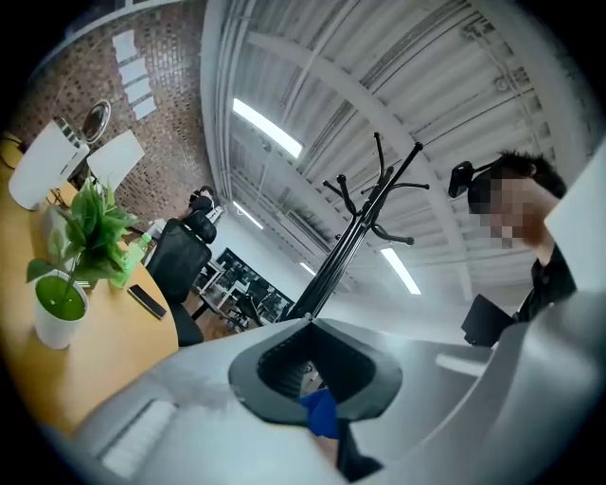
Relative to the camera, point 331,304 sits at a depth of 522 cm.
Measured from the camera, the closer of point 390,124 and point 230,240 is point 390,124.
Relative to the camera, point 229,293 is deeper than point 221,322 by 68 cm.
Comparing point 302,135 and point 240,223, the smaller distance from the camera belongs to point 302,135.
